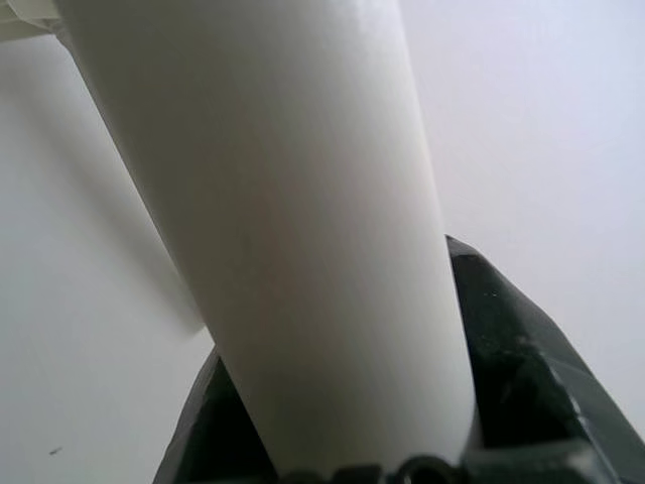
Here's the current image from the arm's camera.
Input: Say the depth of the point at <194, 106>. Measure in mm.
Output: about 54 millimeters
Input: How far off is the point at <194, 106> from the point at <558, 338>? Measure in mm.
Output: about 61 millimeters
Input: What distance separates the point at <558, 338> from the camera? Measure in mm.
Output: about 60 millimeters
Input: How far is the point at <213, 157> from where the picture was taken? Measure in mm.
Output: about 56 millimeters
